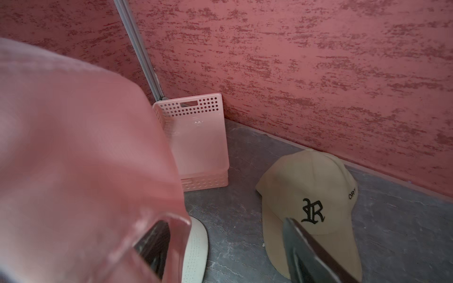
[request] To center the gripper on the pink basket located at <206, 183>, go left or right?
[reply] left
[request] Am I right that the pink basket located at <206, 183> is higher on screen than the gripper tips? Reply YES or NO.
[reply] YES
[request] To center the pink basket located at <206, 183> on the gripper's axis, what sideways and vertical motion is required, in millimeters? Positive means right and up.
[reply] -46, -180
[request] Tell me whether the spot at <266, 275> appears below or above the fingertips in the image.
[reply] below
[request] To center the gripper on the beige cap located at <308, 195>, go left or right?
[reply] right
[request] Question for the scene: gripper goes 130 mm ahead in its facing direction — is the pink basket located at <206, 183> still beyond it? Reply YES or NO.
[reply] YES
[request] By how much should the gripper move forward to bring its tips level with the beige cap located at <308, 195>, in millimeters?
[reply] 160
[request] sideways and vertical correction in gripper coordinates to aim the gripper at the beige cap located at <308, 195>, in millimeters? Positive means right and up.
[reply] 158, -134
